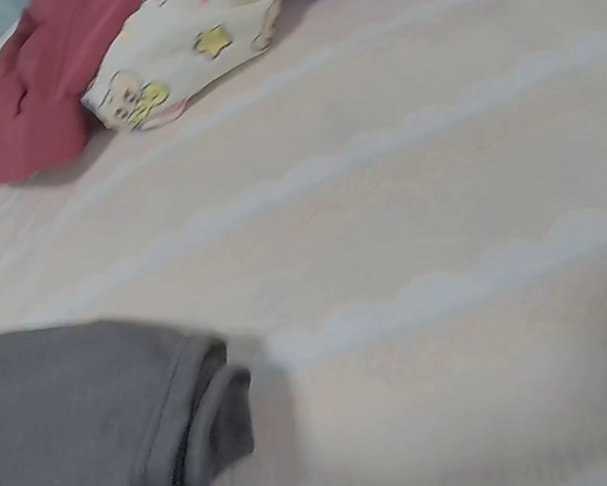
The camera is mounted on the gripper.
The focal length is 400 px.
3D dist pixel (162, 344) to pixel (549, 199): 156 mm
depth reading for pixel (91, 186): 260 mm
range pixel (467, 255) to pixel (91, 186): 244 mm
3D distance between pixel (172, 273) and pixel (342, 293): 89 mm
pixel (549, 199) depth: 144 mm
deeper object, pixel (342, 293) vs pixel (172, 273): Pixel (172, 273)
pixel (174, 49) depth value: 226 mm
estimated depth of pixel (467, 255): 145 mm
